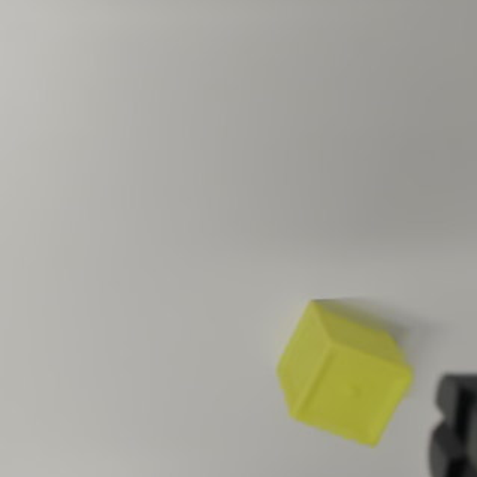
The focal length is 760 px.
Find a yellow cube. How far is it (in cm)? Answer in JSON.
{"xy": [346, 376], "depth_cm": 43.4}
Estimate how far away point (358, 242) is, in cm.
46.7
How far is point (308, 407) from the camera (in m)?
0.441
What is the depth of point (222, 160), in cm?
45.5
